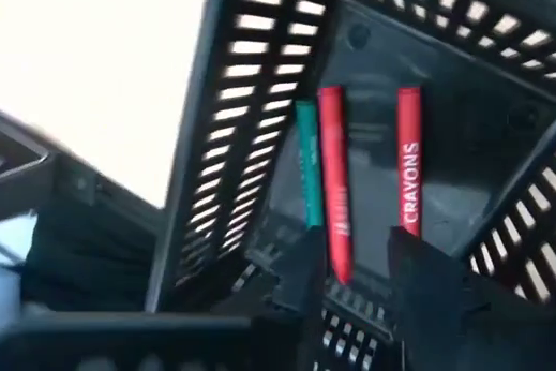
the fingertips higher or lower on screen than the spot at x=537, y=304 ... higher
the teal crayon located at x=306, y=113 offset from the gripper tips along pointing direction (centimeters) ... 4
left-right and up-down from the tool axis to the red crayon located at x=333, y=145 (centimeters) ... left by 1 and up by 2
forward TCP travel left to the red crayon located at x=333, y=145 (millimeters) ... 33
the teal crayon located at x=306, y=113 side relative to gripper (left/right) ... left
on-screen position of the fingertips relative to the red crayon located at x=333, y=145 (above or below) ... below
